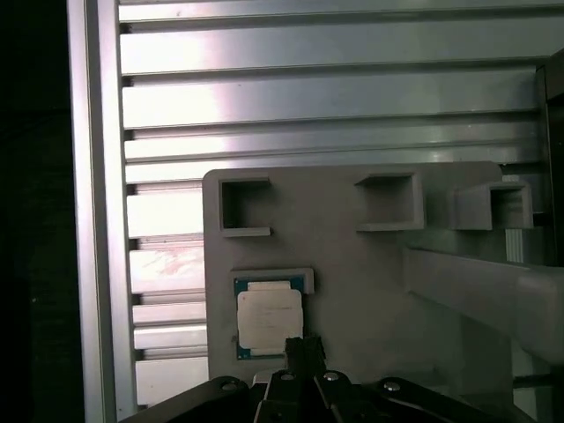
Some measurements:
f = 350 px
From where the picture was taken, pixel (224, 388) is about 10.1 centimetres away.
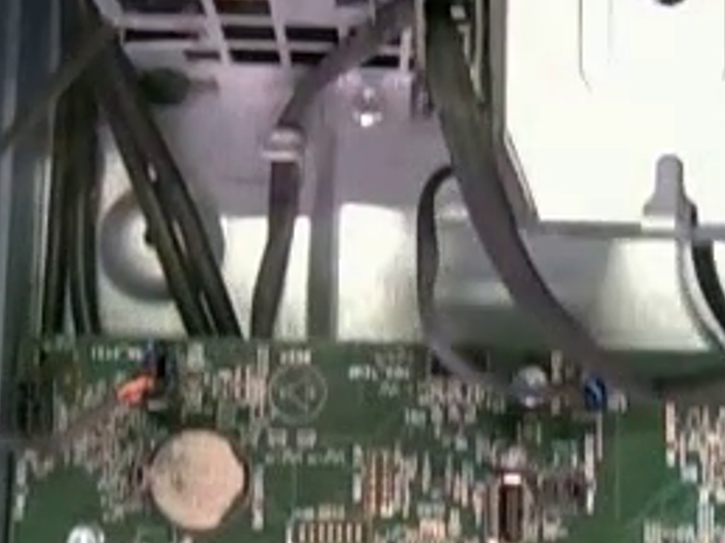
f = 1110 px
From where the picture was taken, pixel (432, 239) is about 25.4 centimetres away.
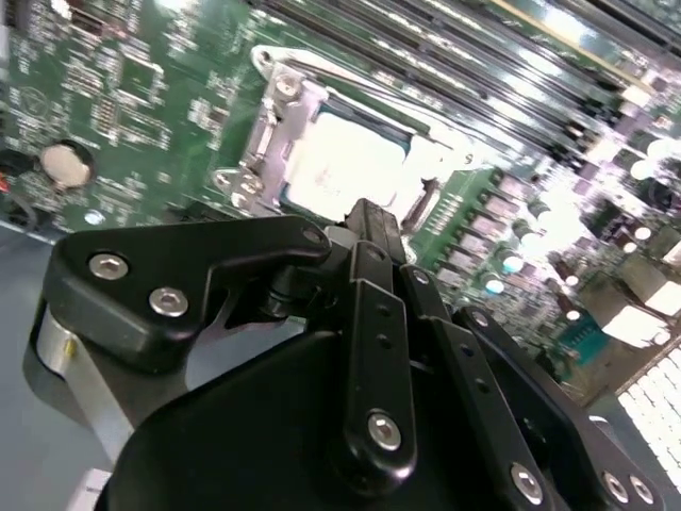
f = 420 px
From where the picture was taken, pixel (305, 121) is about 17.2 centimetres away.
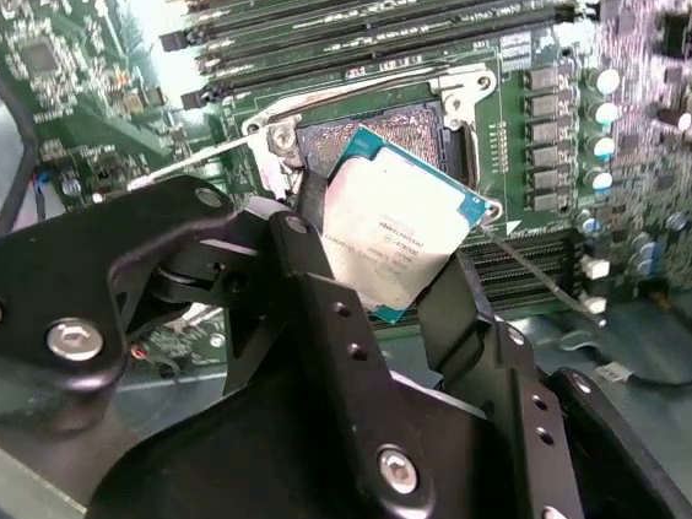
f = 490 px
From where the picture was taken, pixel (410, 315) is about 24.2 centimetres away.
